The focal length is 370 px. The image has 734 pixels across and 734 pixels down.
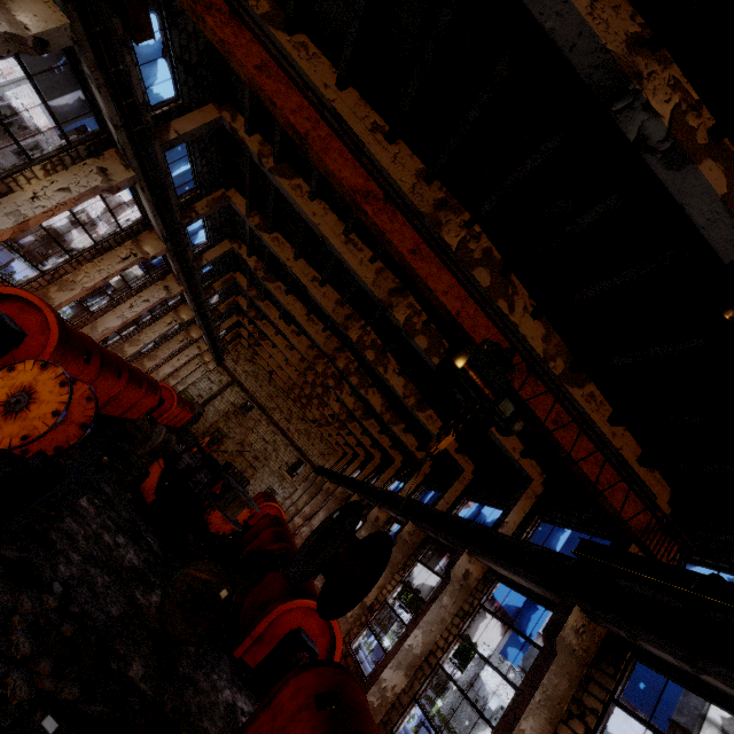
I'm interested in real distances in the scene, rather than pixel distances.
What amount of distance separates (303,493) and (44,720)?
3516 cm

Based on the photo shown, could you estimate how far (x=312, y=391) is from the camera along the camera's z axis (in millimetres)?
34469

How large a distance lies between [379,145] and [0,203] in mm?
10460

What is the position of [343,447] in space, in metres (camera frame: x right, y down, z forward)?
(-2.49, 8.57, 38.91)

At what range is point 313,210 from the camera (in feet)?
42.3

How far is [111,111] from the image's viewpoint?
30.3 feet

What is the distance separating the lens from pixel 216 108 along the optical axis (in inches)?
492

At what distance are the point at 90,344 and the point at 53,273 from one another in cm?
440

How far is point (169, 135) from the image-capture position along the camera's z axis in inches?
466

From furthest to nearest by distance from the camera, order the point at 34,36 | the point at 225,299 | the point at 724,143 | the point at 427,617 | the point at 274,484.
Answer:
the point at 274,484
the point at 225,299
the point at 427,617
the point at 34,36
the point at 724,143

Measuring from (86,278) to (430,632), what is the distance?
1784cm

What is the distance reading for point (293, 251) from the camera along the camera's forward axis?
1730 cm

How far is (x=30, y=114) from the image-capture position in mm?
27422

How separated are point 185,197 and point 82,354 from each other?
27.1ft

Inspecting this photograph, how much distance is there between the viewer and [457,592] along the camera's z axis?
1193 centimetres

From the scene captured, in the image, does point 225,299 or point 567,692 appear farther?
point 225,299

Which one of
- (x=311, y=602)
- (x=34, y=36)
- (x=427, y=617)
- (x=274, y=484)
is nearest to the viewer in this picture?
(x=34, y=36)

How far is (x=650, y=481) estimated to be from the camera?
9508 millimetres

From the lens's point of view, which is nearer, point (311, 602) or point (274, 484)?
point (311, 602)

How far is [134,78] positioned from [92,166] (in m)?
3.40

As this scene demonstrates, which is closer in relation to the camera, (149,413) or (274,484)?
(149,413)

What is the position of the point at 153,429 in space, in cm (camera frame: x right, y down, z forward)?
(-989, 289, 1697)

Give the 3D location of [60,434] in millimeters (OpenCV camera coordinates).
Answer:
(-6792, 1485, 8125)
